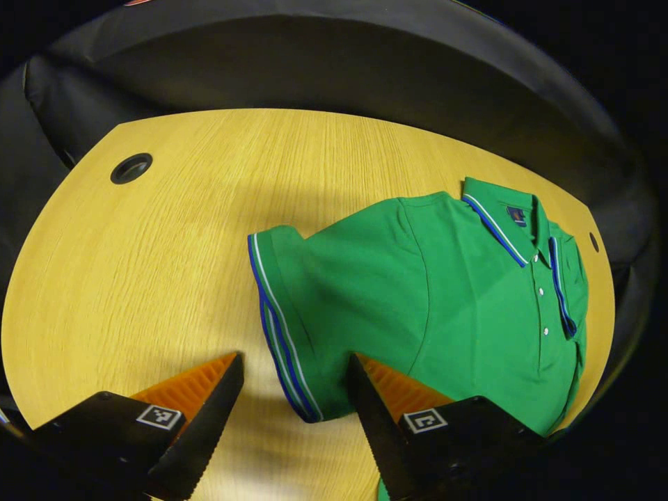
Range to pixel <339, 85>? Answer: 0.185 m
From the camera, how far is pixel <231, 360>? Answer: 0.107 m
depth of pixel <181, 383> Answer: 0.069 m
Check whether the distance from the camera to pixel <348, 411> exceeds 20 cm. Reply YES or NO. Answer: NO
